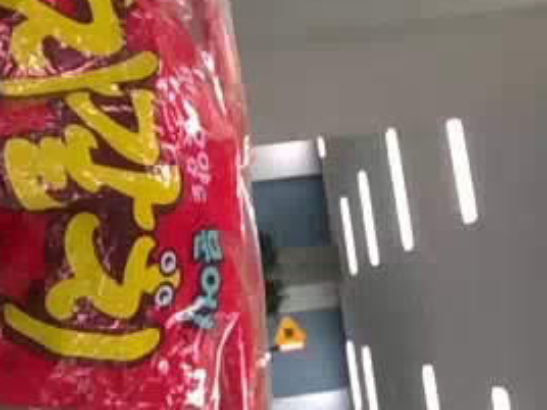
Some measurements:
how far is it the point at (139, 17) to the point at (101, 302)
Give it in cm. Digits only.
8.6
How far is the point at (35, 158) from me, looking through this camera? Give it in cm. Digits only.
19.5
what depth is the point at (139, 17) at
Give it in cm. Digits only.
23.8
